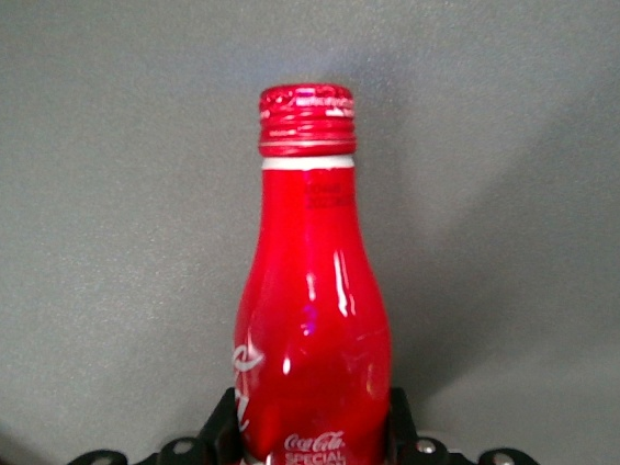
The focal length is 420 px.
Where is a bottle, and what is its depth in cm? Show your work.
Pixel: (313, 330)
Edge pixels: (239, 305), (383, 305)
Apparent size = 383 − 239 = 144 px
Real size ≈ 4.3 cm
Distance = focal length × real size / apparent size = 420 × 4.3 / 144 = 12.5 cm
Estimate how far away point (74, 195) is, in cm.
14.7
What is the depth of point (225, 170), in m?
0.143
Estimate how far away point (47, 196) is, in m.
0.148
